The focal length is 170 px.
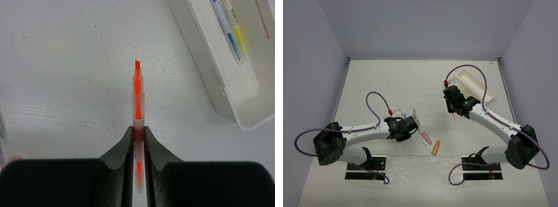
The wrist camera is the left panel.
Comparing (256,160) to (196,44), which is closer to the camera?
(196,44)

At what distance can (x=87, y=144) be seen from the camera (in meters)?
0.261

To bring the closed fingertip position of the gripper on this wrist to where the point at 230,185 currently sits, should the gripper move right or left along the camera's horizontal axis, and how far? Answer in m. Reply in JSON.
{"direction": "right", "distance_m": 0.018}

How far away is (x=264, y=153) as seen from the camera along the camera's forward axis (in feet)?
1.006

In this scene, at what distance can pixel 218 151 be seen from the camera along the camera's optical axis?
293 millimetres

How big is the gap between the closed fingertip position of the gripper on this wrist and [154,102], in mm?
120

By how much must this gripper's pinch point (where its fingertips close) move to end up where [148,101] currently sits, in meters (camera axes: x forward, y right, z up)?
(0.113, 0.012, 0.024)

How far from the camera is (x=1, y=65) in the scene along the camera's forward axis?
0.746 feet

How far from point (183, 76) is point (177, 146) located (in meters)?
0.114

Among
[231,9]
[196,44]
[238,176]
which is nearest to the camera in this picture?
[238,176]

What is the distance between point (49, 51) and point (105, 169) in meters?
0.243

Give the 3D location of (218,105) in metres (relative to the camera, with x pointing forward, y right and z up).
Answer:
(0.256, 0.118, 0.002)

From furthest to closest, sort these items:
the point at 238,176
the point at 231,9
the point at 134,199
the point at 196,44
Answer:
the point at 134,199
the point at 231,9
the point at 196,44
the point at 238,176

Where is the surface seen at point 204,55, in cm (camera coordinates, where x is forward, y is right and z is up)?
(22.1, 8.4, 6.6)

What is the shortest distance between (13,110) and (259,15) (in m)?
0.359

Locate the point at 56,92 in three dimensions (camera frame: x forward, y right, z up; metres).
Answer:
(0.243, -0.123, 0.020)

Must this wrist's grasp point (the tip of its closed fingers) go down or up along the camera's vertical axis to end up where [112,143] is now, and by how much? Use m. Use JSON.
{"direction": "down", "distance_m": 0.041}

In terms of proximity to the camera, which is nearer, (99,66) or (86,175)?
(86,175)

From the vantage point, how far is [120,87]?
0.832ft

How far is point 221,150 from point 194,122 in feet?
0.244

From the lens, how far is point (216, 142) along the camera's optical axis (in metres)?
0.290

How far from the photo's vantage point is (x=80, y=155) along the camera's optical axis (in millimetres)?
262

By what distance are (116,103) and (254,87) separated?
23.0 cm

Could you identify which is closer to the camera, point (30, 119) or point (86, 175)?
point (86, 175)

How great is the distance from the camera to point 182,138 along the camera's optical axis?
11.04 inches

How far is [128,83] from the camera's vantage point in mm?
254

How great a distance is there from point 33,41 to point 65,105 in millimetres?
96
